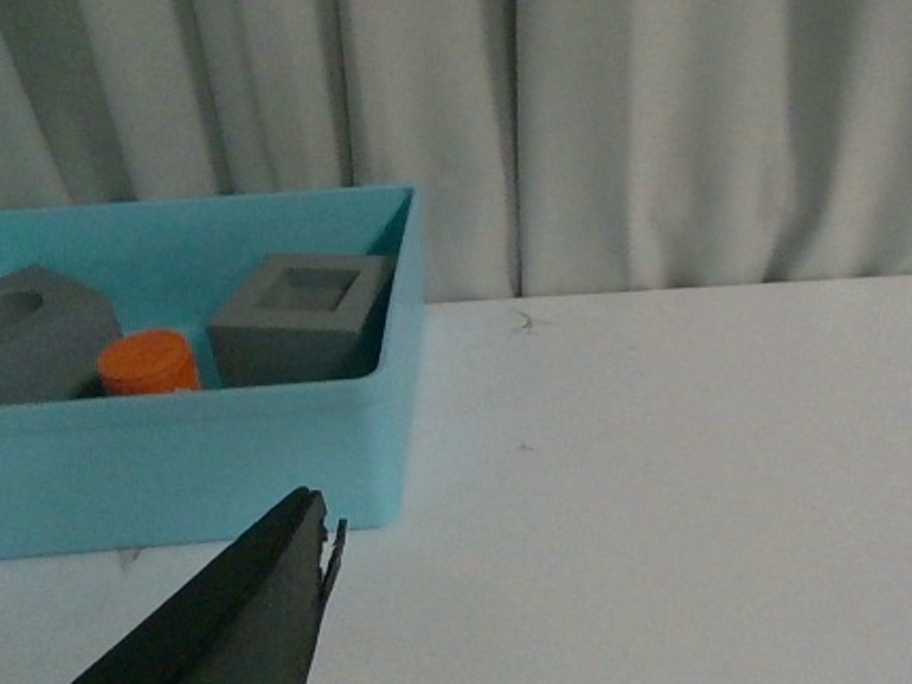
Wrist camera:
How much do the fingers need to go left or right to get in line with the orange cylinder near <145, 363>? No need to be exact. 0.23 metres left
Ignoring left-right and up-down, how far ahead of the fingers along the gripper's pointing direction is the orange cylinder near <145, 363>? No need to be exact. Approximately 0.30 metres
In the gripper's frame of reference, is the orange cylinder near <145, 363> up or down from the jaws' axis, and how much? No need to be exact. 0.19 metres down
